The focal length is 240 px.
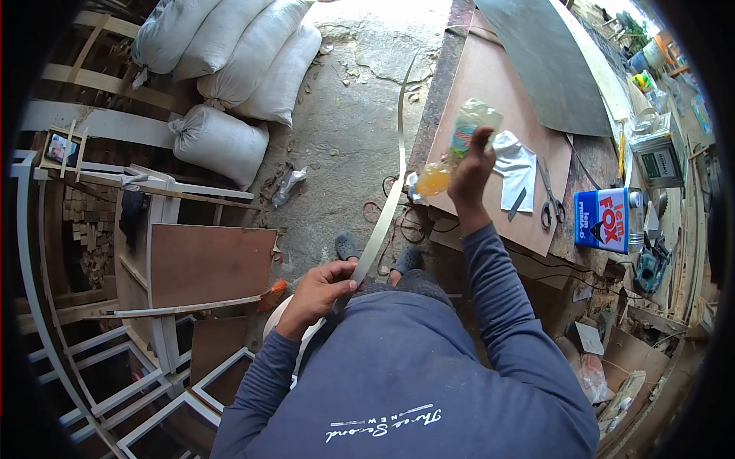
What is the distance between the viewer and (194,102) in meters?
1.070

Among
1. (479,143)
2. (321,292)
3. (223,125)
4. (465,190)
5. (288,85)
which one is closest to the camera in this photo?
(479,143)

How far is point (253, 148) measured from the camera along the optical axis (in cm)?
128.5

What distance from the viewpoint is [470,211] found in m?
0.331

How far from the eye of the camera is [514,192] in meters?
0.531

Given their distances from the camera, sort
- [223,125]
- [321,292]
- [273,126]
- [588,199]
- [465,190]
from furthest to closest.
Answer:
[273,126] > [223,125] > [588,199] > [321,292] > [465,190]

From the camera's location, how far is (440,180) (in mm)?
368

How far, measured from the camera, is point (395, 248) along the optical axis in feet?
4.634

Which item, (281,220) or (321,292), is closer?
(321,292)

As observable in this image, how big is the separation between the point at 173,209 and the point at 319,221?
891mm

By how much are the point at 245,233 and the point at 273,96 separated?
0.874 m

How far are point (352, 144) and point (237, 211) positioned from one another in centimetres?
101.2

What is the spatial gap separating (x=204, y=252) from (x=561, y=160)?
1571mm

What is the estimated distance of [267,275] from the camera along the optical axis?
1.485m

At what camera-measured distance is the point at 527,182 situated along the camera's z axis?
1.718ft

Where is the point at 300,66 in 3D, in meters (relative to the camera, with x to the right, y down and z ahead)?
(-0.437, -1.082, 1.221)

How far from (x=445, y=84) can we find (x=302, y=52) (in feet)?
3.864

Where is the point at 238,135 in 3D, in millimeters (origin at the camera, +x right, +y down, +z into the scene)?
(-762, -564, 1154)

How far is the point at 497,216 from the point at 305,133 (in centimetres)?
130.0

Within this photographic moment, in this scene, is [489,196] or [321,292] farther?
[489,196]

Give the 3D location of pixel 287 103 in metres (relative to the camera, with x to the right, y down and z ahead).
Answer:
(-0.521, -0.831, 1.306)

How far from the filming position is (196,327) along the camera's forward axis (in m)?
1.127

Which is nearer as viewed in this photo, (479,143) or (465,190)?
(479,143)
